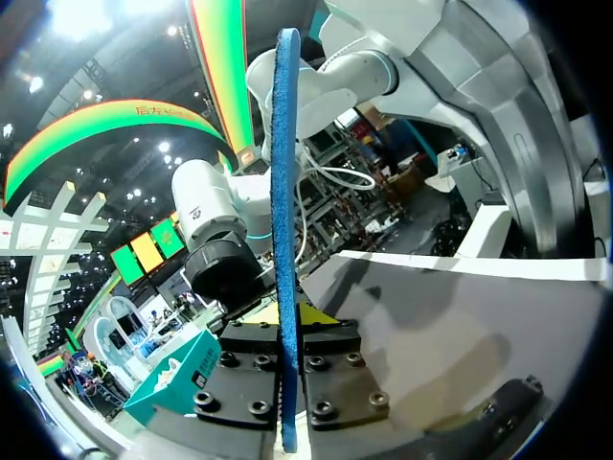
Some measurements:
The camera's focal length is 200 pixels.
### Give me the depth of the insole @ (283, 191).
0.2 ft

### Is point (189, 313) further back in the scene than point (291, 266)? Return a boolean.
true

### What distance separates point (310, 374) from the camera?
0.2 ft

